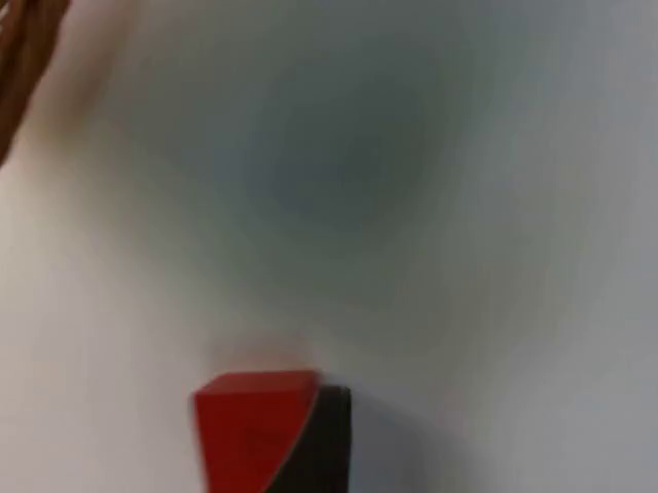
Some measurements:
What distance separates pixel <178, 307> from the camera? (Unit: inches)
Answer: 13.2 in, roughly.
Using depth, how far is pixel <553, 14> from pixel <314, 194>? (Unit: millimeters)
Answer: Looks like 150 mm.
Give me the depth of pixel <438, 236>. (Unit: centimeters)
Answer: 31.8 cm or so.
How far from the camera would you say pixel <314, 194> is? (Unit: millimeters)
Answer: Its depth is about 327 mm.
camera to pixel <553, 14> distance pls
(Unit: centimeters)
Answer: I'd say 31.7 cm.
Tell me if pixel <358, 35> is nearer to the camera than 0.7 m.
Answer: Yes.
